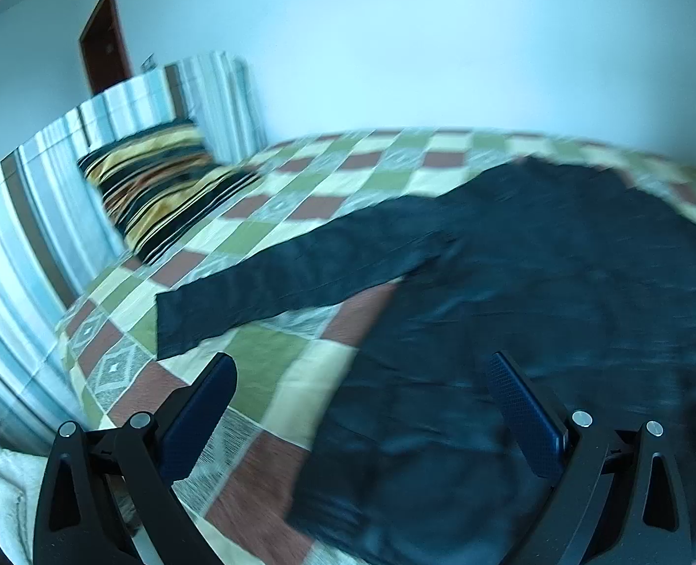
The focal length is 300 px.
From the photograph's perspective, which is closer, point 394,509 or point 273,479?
point 394,509

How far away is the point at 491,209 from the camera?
1.204ft

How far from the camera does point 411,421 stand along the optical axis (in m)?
0.19

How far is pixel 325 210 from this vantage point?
0.51 metres

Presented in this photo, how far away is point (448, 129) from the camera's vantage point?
0.73 meters

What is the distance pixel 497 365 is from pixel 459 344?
153 millimetres

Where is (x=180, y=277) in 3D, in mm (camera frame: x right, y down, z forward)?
(-280, -8, 454)

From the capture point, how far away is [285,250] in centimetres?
41.0

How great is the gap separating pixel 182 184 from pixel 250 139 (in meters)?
0.44

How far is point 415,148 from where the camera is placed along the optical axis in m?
0.66

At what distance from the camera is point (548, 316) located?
0.23 m

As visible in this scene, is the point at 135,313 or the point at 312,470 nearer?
the point at 312,470

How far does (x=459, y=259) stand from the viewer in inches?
12.65

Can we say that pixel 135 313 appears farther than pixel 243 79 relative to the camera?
No

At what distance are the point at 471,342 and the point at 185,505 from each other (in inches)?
11.19

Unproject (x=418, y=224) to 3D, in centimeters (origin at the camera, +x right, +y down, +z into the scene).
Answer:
(8.9, -7.4, 37.5)

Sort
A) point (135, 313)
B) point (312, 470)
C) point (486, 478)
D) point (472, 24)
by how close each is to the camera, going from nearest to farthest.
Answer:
point (486, 478) → point (312, 470) → point (135, 313) → point (472, 24)

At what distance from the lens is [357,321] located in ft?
1.00

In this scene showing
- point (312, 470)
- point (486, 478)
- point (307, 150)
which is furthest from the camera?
point (307, 150)

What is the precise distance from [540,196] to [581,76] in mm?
508

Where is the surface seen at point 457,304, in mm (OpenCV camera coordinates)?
(103, 21, 273)

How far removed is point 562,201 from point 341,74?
2.392ft

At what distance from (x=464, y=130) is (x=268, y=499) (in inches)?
33.96
